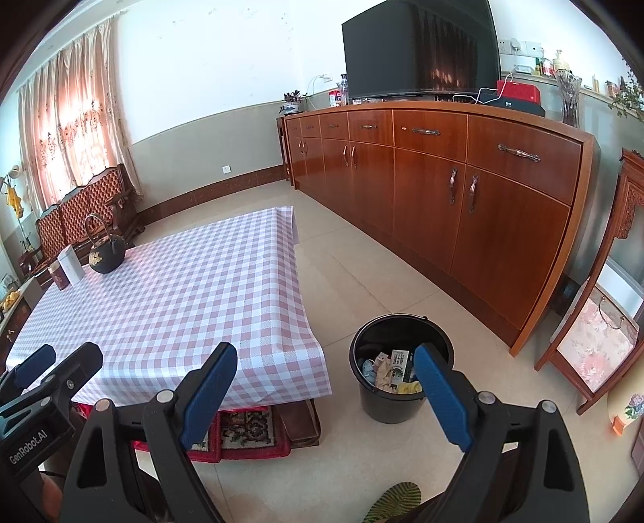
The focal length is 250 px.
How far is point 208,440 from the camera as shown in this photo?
18.99 inches

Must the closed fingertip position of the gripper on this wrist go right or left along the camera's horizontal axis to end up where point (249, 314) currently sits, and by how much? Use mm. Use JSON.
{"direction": "left", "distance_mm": 112}

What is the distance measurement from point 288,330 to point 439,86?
1.233m

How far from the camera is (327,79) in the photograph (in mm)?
1768

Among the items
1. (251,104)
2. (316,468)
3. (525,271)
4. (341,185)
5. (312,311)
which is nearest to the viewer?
(316,468)

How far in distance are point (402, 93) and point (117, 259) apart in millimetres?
1491

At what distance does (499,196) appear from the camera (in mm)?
581

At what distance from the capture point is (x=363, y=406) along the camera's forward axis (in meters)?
0.637

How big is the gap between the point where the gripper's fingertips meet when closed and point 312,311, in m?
0.877

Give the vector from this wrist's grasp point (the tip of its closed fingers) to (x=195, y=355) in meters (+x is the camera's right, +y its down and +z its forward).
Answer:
(-0.180, 0.072, 0.166)

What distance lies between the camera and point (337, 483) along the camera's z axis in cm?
46.7

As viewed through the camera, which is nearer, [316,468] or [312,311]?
[316,468]

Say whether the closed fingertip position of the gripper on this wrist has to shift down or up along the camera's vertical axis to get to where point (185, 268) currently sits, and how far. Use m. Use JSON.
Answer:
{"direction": "up", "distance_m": 0.056}

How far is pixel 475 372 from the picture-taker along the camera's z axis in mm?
667

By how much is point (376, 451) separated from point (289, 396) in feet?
1.270

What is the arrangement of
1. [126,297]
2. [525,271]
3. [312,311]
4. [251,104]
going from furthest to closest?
[251,104]
[312,311]
[525,271]
[126,297]

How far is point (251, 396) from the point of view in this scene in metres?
0.328

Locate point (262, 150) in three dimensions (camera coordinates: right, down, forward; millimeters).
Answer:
(-709, -1456, 2501)

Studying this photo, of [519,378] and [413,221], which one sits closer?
[519,378]

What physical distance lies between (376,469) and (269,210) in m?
0.782

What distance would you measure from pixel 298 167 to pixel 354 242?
46.18 inches

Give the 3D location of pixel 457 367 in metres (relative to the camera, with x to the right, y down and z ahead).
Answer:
(0.441, 0.300, 0.700)

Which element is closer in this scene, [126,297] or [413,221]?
[126,297]

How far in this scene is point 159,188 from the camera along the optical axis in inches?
87.31

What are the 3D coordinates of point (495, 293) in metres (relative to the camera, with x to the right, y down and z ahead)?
(0.596, 0.058, 0.715)

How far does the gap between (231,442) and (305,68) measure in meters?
3.093

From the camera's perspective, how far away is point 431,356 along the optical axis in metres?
0.101
